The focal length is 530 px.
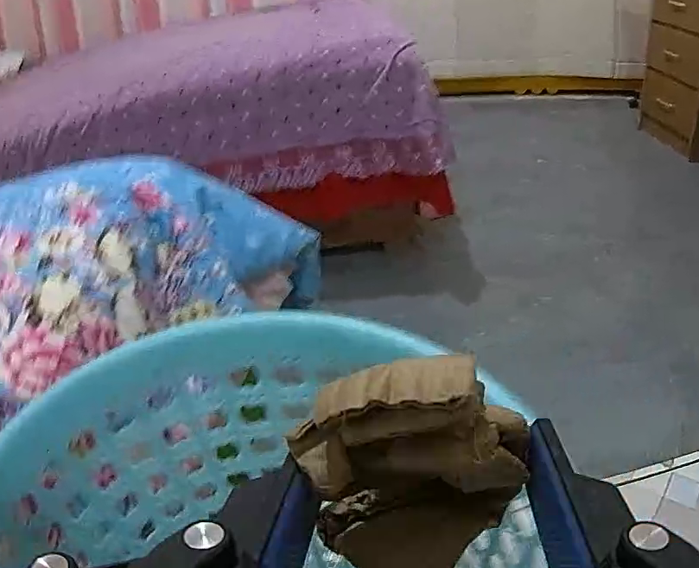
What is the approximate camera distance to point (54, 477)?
220 millimetres

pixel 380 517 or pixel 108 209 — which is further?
pixel 108 209

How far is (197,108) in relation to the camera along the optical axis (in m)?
0.987

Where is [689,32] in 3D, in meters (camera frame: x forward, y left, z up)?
(1.444, -1.158, 0.910)

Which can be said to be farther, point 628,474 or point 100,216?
point 628,474

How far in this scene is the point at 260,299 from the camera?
0.548m

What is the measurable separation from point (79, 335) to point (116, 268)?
7.6 cm

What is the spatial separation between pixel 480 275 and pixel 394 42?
1.751 ft

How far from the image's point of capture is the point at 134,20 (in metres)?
2.604

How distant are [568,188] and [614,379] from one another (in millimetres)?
810

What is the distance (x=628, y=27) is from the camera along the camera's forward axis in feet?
7.018

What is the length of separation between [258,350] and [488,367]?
72.8 centimetres

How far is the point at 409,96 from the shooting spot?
3.201 ft

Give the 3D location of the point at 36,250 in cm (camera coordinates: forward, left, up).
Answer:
(36.0, 24.2, 2.8)

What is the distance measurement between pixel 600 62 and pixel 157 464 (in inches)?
104.91

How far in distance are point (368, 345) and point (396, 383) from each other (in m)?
0.138

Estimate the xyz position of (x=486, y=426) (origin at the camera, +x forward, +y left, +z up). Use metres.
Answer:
(0.101, -0.027, -0.028)

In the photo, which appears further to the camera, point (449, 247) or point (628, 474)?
point (449, 247)

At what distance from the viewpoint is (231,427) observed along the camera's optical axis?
27.5 centimetres

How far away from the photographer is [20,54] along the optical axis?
97.61 inches

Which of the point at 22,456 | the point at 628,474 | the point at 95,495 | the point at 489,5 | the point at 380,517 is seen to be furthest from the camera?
the point at 489,5

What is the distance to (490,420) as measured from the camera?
103 millimetres

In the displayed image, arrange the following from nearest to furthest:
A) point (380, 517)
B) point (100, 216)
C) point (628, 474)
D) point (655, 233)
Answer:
point (380, 517) < point (100, 216) < point (628, 474) < point (655, 233)
